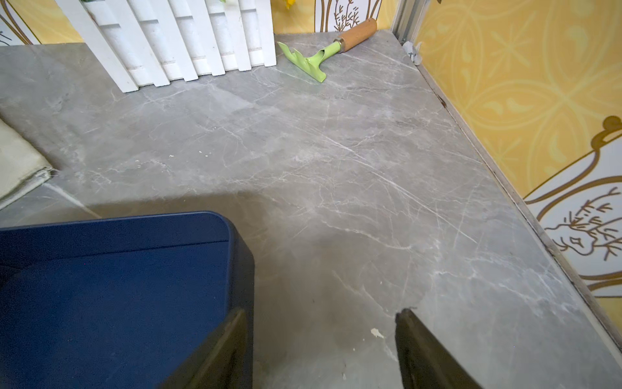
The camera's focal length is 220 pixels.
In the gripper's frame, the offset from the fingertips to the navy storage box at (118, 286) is 15.5 centimetres left, 4.8 centimetres down and 5.9 centimetres forward.
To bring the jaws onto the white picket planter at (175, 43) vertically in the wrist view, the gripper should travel 12.3 centimetres up.
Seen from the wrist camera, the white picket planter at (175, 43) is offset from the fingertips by 17.0 centimetres left.
